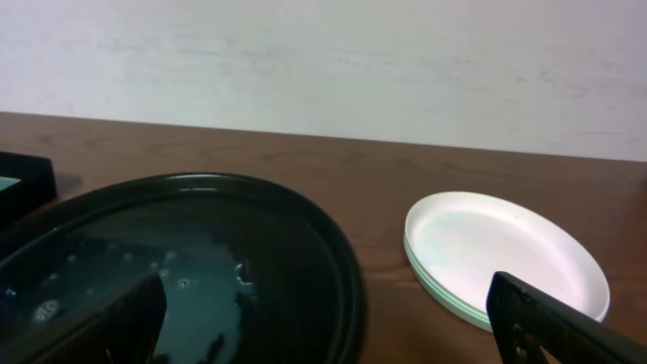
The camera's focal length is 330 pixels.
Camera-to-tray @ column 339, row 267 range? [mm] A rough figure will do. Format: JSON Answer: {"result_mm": 325}
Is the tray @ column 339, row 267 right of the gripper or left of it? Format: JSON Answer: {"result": "right"}
